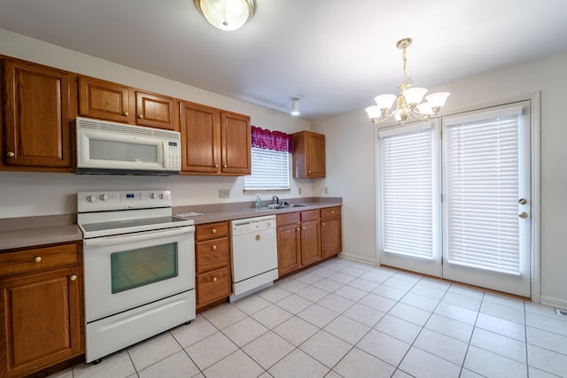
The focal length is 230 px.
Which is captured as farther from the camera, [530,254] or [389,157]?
[389,157]

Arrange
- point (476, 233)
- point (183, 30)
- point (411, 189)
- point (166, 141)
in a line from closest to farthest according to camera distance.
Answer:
point (183, 30), point (166, 141), point (476, 233), point (411, 189)

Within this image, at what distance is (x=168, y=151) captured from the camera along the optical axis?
2170mm

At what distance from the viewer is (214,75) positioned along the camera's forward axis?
8.23 feet

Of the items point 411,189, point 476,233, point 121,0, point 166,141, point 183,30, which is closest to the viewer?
point 121,0

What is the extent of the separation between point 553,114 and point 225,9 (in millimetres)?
3122

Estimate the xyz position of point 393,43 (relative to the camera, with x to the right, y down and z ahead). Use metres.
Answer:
(0.94, -1.24, 1.98)

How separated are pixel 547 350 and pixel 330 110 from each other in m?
3.37

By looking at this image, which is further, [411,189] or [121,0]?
[411,189]

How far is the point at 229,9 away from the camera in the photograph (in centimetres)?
149

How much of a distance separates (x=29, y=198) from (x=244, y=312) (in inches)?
80.2

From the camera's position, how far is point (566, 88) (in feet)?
7.18

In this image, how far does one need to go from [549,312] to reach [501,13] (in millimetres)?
2639

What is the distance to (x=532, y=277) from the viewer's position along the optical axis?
2.37 metres

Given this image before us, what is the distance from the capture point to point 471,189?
2.68 m

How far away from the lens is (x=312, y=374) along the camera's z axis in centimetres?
152

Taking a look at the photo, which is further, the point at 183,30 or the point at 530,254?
the point at 530,254

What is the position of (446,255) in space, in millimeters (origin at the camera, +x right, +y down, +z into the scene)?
(2037, 833, 2893)

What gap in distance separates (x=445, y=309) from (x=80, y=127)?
3591 mm

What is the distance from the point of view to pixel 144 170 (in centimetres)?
208

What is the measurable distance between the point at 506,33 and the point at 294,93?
201 centimetres

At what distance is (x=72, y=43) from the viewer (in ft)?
6.34

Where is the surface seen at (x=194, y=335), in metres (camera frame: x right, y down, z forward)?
(-0.75, 1.23, 1.94)
